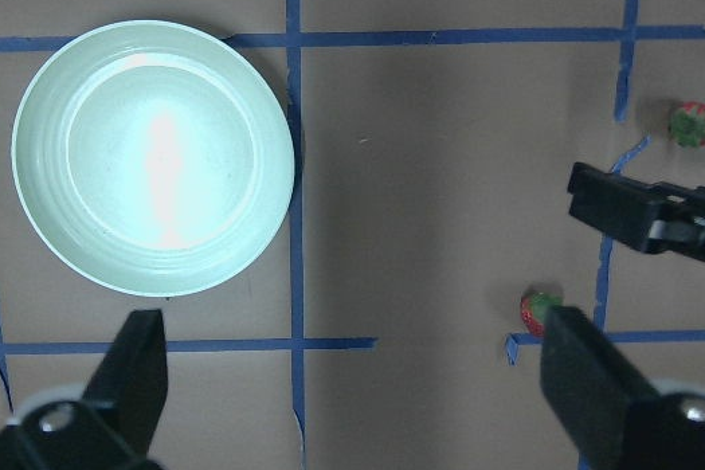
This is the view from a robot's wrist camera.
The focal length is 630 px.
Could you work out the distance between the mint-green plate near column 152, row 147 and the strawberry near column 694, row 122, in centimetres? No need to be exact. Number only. 38
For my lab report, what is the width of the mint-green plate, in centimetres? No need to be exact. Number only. 20
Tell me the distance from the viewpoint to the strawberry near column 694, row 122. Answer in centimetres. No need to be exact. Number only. 43
